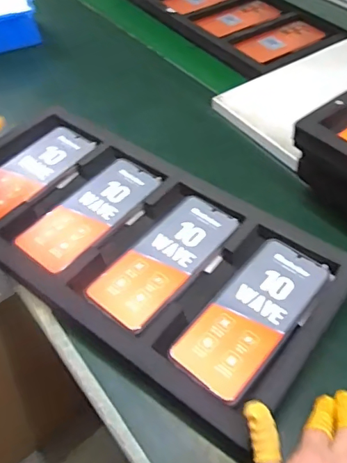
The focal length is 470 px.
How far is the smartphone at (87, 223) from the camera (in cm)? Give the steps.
Opposite edges: (32, 260), (142, 168)
Physical span across the view ≈ 16.7 cm
Span in the image = √((142 - 32)² + (260 - 168)²) = 143 px
Depth = focal length · physical span / span in the image = 470 · 16.7 / 143 = 54.9 cm
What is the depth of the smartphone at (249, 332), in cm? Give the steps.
Opposite edges: (299, 252), (198, 382)
Physical span across the view ≈ 16.0 cm
Span in the image = √((299 - 198)² + (382 - 252)²) = 165 px
Depth = focal length · physical span / span in the image = 470 · 16.0 / 165 = 45.6 cm
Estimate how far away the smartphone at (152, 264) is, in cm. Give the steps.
Opposite edges: (216, 207), (108, 315)
Physical span across the view ≈ 16.4 cm
Span in the image = √((216 - 108)² + (315 - 207)²) = 153 px
Depth = focal length · physical span / span in the image = 470 · 16.4 / 153 = 50.4 cm
